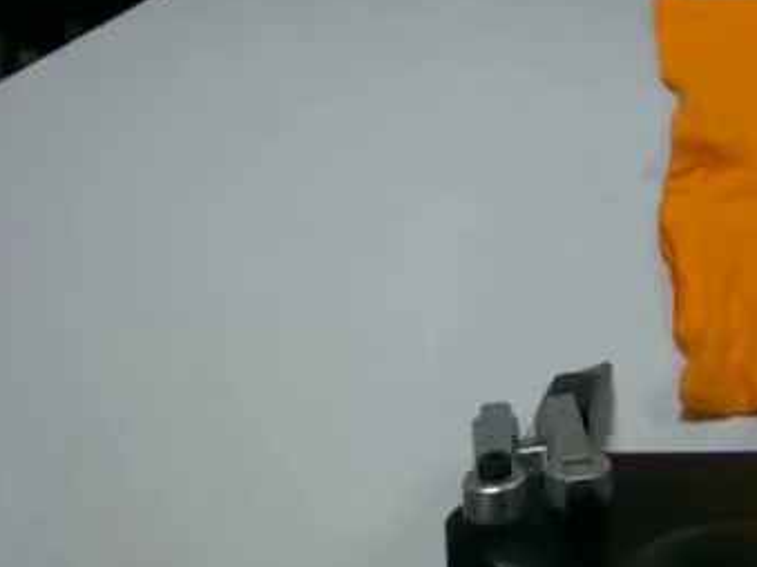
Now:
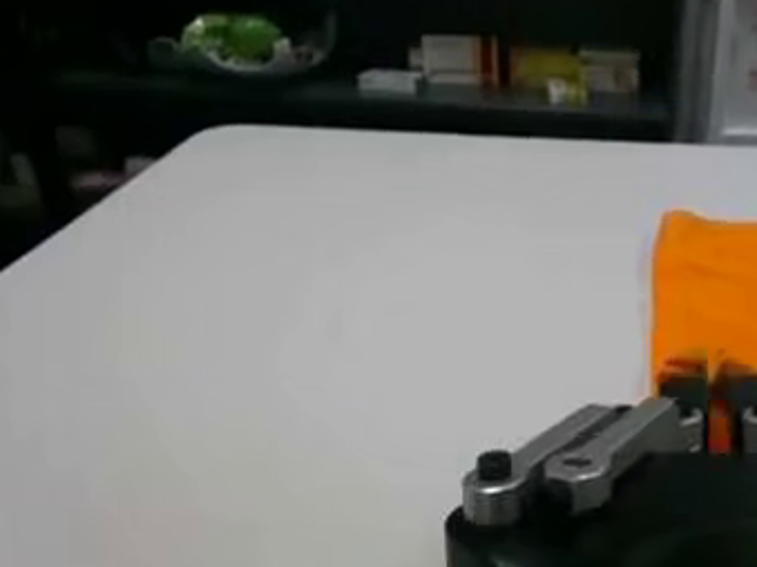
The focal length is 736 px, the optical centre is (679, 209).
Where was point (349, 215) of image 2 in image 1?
[367, 5]
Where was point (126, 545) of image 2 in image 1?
[233, 165]
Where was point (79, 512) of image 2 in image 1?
[195, 150]
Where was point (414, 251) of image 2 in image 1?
[424, 26]
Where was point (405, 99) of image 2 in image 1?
out of view
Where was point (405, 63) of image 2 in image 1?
out of view
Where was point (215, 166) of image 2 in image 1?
out of view
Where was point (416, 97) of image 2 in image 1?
out of view
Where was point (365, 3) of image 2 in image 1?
out of view
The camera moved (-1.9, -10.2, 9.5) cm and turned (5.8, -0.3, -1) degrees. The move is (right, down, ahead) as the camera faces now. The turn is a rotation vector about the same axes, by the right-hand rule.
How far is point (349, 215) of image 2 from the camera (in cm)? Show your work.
In image 1: (367, 5)
Lens distortion: small
Corrected for the turn = (367, 5) rotated by (-5.8, 0.3, 1) degrees = (381, 78)
Shift in y = 78 - 215 = -137 px
Pixels from centre = 78 - 209 = -131 px
Depth = (focal length * move down - pixels from centre * move ahead) / shift = (736 * (-10.2) - (-131) * 9.5) / (-137) = (-7507.2 - (-1244.5)) / (-137) = -6262.7 / (-137) = 45.7 cm
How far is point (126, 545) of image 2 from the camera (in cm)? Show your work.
In image 1: (233, 165)
Lens distortion: too large to triangulate
Depth: about 24.3 cm
